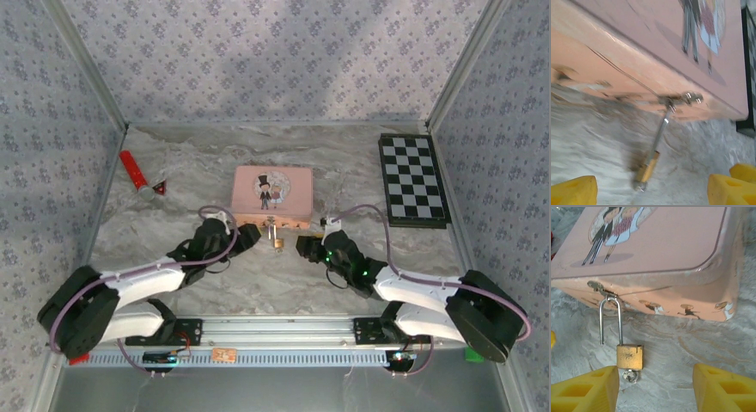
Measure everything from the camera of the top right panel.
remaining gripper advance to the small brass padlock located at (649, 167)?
69 mm
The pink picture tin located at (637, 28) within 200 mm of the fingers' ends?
yes
